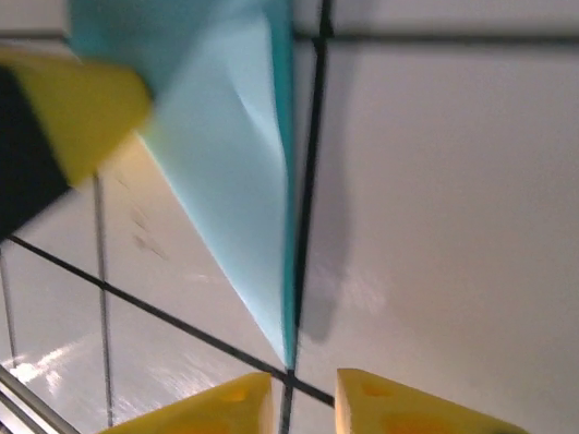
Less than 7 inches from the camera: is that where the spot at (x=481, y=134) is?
yes
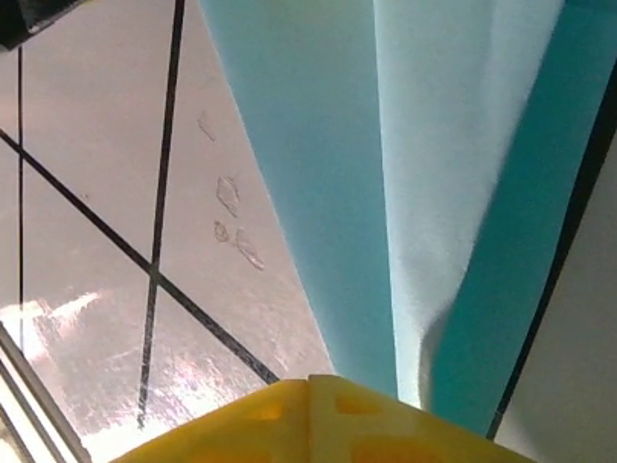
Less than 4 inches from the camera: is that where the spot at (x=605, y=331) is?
yes
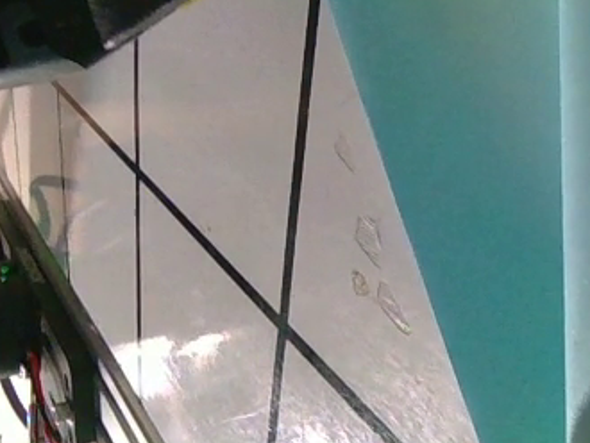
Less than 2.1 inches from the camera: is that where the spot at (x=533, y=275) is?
no
